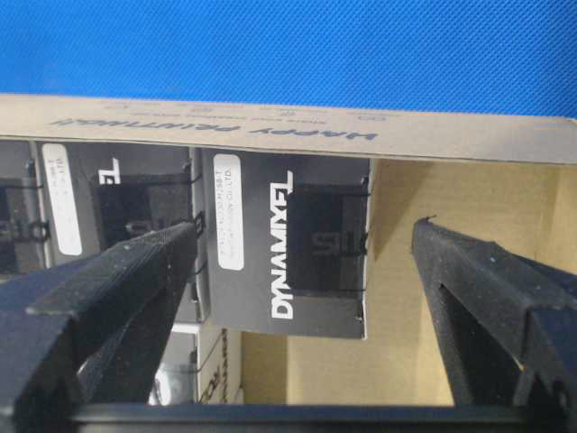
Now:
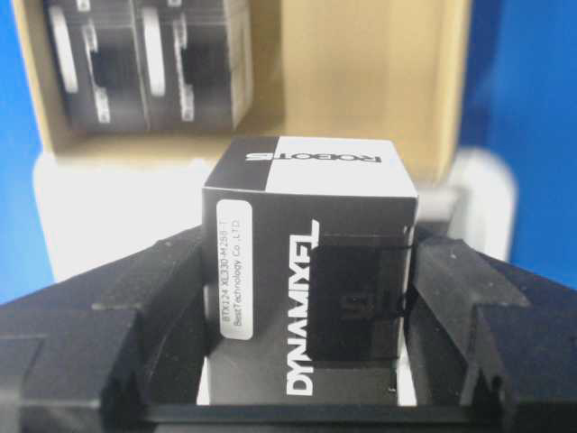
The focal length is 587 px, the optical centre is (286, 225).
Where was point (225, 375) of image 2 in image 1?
moved
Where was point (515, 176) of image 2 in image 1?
out of view
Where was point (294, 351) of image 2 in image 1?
moved
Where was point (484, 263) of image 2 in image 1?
on the gripper
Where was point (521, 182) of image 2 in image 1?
out of view
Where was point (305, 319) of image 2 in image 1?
moved
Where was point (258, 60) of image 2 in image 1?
out of view
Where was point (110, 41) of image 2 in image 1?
out of view
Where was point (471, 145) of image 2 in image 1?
out of view
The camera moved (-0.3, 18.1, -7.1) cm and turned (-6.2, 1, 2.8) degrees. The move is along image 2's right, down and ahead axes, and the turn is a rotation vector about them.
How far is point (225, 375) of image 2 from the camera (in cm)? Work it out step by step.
Match in image 1: it moved, so can't triangulate
Estimated depth: about 14.3 cm
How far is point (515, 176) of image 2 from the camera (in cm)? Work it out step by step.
Match in image 1: out of view, so can't triangulate
Estimated depth: about 35.2 cm
